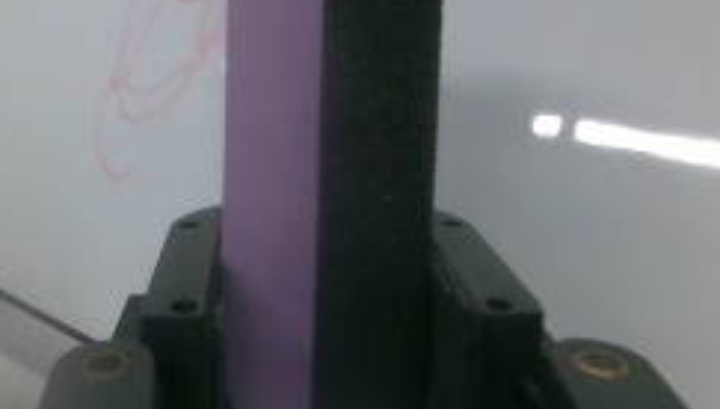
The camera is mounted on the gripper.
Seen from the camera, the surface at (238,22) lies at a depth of 7 cm.
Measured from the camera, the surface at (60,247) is 21 cm away.
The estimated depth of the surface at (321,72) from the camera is 7 cm.
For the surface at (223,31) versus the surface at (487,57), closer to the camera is the surface at (487,57).
